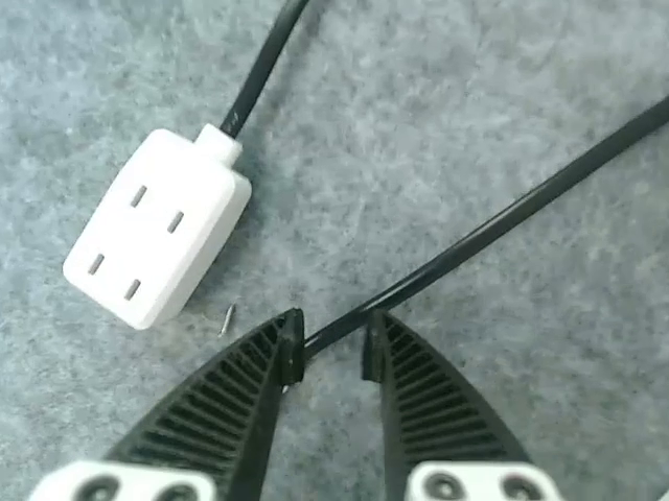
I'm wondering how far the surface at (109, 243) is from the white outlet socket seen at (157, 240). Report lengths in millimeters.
14 millimeters

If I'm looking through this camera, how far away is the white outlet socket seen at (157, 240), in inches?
4.8 inches

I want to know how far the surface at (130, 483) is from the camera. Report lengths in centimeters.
7.1 centimeters

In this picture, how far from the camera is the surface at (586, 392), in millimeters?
127 millimeters

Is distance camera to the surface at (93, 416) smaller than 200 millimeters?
Yes

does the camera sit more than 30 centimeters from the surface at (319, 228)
No

